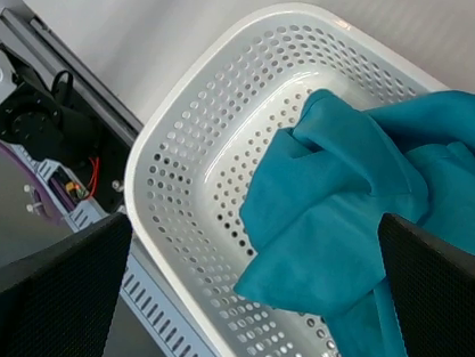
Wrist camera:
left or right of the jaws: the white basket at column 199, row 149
Left.
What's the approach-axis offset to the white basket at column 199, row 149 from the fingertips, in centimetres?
20.9 centimetres.
